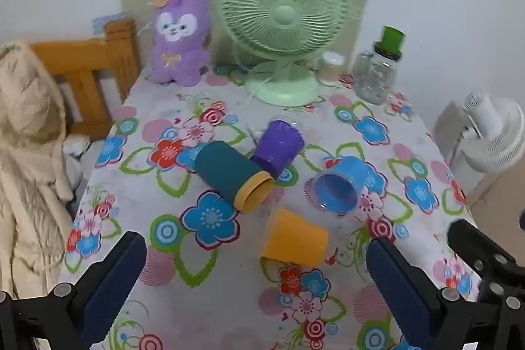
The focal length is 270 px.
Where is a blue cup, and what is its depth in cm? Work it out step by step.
Pixel: (337, 188)
Edges: (328, 209), (348, 156)
Apparent size = √((348 - 328)² + (209 - 156)²) = 57 px
Real size ≈ 8.6 cm
Distance = focal length · real size / apparent size = 270 · 8.6 / 57 = 40.7 cm
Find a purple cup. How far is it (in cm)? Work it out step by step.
Pixel: (282, 141)
Edges: (262, 135), (292, 159)
Apparent size = √((292 - 262)² + (159 - 135)²) = 38 px
Real size ≈ 5.9 cm
Distance = focal length · real size / apparent size = 270 · 5.9 / 38 = 41.9 cm
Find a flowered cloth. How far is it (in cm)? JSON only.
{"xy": [219, 331], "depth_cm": 26.1}
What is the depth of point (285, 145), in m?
0.396
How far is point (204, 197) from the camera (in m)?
0.388
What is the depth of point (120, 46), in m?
0.539
